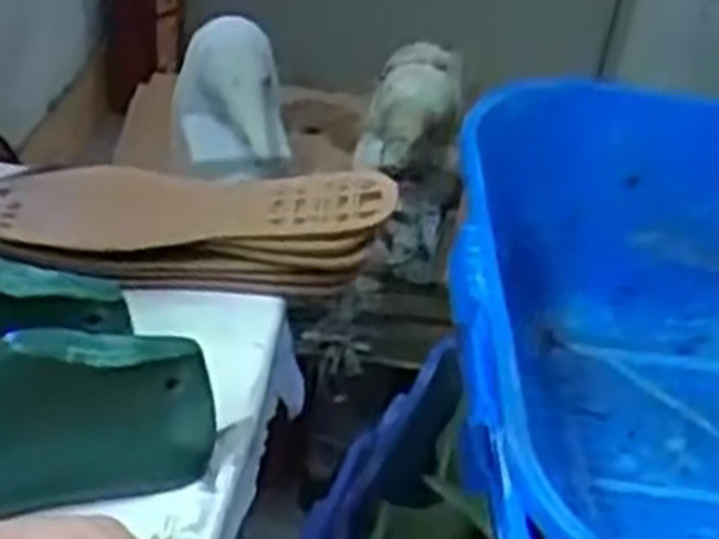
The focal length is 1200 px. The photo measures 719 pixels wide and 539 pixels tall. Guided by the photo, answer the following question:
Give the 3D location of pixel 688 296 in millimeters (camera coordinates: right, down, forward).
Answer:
(242, 21, 941)

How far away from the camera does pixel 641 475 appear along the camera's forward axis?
83.7 centimetres

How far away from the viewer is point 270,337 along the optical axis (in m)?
0.67

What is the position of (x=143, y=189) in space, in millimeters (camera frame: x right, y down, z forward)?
(-129, -47, 703)

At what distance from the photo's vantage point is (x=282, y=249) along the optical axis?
0.68 meters

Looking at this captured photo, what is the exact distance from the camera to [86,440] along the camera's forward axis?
1.800 feet

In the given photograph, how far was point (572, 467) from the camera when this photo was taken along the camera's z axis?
816 mm

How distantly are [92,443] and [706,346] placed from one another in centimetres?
54.4

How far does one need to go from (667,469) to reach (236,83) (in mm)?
515

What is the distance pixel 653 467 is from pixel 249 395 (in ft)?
1.12

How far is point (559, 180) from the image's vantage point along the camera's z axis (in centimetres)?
88.1

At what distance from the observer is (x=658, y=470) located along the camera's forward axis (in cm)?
84.4

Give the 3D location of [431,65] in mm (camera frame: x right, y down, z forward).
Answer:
(58, -173, 1051)

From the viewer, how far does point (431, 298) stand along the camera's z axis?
46.25 inches

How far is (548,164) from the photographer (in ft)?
2.86

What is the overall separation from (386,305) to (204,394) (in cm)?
61.3
